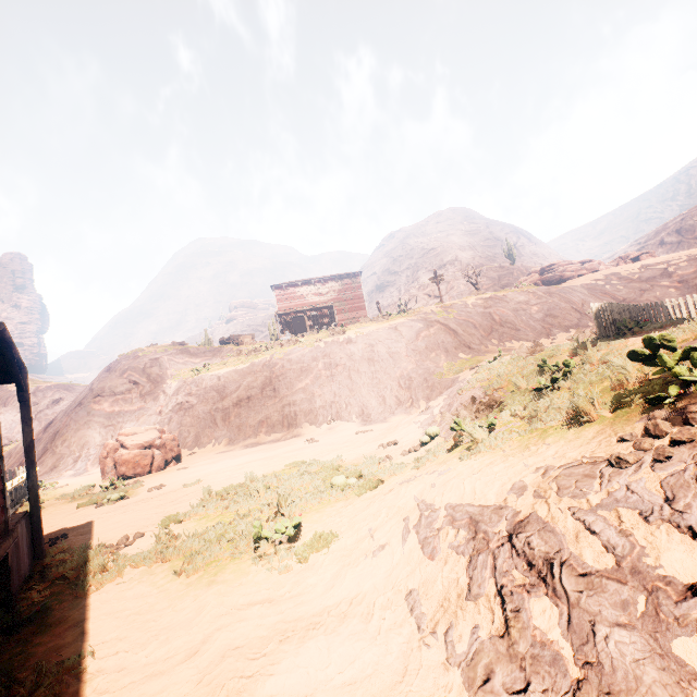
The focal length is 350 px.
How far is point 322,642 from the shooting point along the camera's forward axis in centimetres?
306

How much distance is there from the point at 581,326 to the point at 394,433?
16.0 m

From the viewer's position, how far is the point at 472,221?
74375 millimetres

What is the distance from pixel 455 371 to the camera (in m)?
18.3

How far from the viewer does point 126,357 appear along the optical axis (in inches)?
1093

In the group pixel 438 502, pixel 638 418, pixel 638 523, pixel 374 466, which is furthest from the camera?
pixel 374 466

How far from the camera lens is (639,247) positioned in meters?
62.3

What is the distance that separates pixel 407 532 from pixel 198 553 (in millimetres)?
3400

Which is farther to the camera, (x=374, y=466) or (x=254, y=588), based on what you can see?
(x=374, y=466)

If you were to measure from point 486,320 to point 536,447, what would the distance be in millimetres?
19649

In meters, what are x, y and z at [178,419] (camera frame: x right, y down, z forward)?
(-10.35, 4.33, 21.16)

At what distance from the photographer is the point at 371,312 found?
67.0 meters

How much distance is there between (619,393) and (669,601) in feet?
8.58

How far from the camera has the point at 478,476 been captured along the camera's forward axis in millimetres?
4070

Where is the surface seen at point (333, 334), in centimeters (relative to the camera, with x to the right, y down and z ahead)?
(-103, -95, 2444)

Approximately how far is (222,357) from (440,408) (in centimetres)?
2365

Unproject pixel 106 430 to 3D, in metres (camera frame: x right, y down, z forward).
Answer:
(-15.58, 5.29, 22.41)

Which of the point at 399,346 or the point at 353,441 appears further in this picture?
the point at 399,346

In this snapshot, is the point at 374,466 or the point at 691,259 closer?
the point at 374,466

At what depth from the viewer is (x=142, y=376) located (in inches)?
997

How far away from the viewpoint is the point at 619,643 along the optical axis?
193cm

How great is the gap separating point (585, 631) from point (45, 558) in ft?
27.9

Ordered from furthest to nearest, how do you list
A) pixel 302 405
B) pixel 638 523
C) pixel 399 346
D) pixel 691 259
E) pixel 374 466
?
1. pixel 691 259
2. pixel 399 346
3. pixel 302 405
4. pixel 374 466
5. pixel 638 523
